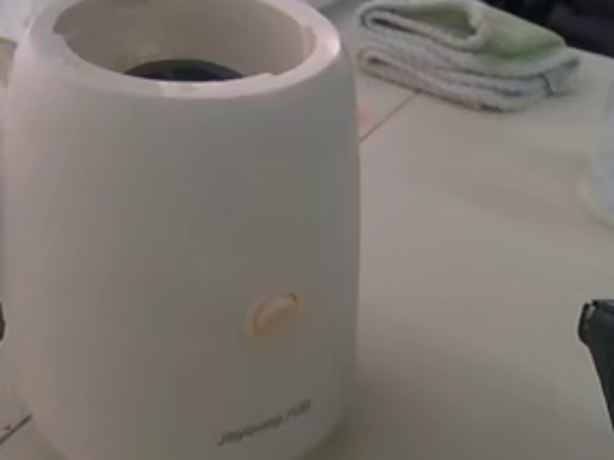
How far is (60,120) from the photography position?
24.0 centimetres

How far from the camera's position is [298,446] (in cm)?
30.2

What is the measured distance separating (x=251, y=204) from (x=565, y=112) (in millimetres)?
425

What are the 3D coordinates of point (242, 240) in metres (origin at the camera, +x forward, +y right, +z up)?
(0.252, -0.020, -0.003)

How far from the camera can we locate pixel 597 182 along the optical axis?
514 mm

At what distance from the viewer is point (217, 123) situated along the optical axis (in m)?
0.24

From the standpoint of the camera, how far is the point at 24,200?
0.26 meters

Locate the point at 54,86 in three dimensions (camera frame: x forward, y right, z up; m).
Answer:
(0.240, -0.074, 0.042)

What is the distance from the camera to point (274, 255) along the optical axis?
0.851ft

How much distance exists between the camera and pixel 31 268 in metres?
0.27

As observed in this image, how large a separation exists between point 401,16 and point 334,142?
405 mm

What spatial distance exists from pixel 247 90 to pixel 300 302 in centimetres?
7.2

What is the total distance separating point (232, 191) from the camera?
0.804 ft

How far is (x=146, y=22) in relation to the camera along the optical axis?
0.991ft

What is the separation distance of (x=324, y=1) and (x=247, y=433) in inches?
19.77

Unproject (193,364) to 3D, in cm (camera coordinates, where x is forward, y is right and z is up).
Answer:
(26.3, -3.6, -4.3)

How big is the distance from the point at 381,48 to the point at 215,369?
416 millimetres
